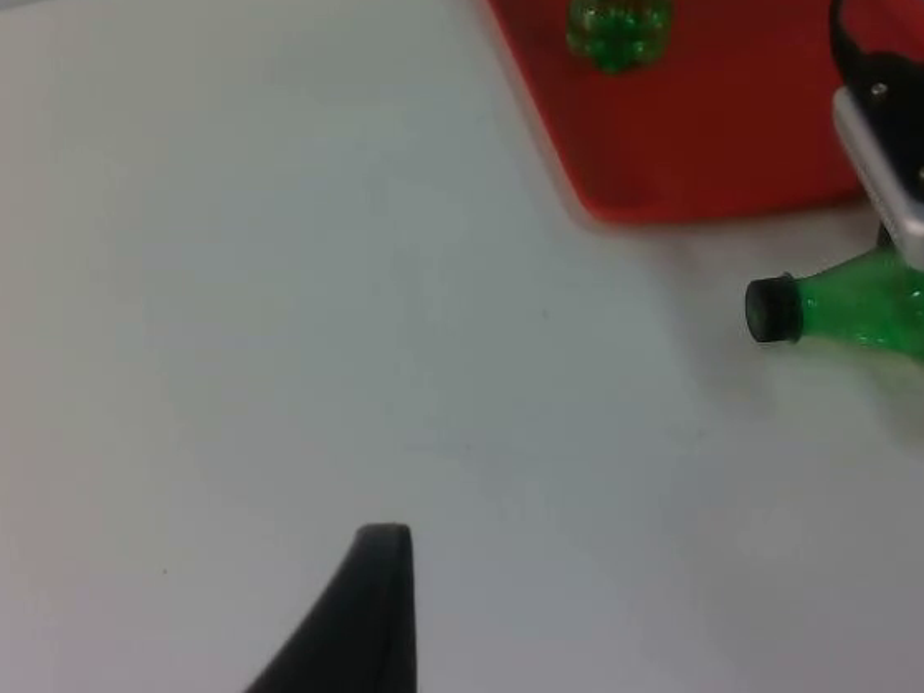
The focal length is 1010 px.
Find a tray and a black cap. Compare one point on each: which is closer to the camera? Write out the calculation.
Tray: pixel (718, 131), depth ≈ 58.1 cm
Black cap: pixel (772, 300), depth ≈ 45.6 cm
Depths: 45.6 < 58.1
Closer: black cap
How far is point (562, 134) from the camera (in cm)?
57.6
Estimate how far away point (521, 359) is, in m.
0.49
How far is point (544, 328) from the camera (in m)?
0.50
